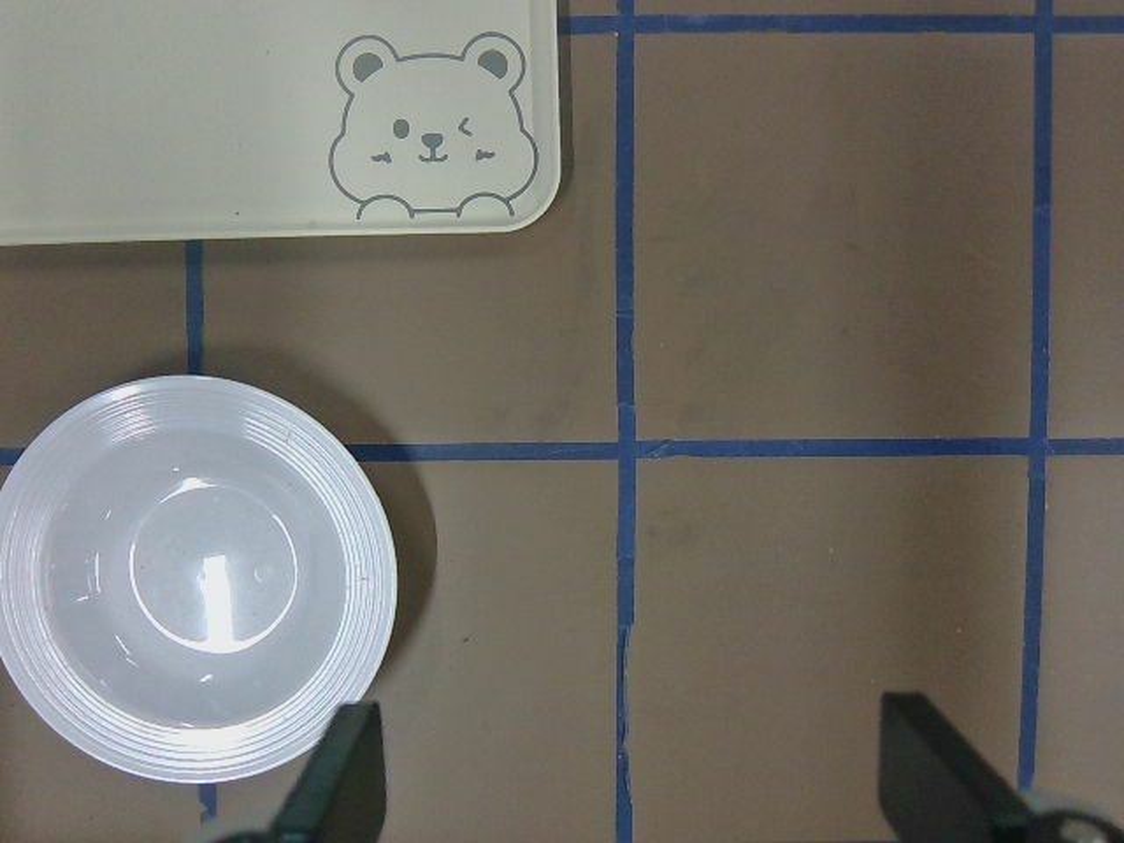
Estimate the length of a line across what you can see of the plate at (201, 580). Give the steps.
Physical span ≈ 22.4 cm
Opposite edges: (198, 378), (198, 780)
Span in pixels = 780 − 378 = 402 px
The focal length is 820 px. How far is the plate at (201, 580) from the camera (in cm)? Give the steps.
Depth = focal length × physical span ÷ span in pixels = 820 × 22.4 ÷ 402 = 45.7 cm
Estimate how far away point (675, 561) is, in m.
0.48
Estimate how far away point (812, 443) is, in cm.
47.4
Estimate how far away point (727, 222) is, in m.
0.47
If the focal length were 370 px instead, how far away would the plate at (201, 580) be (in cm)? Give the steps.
Depth = focal length × physical span ÷ span in pixels = 370 × 22.4 ÷ 402 = 20.6 cm
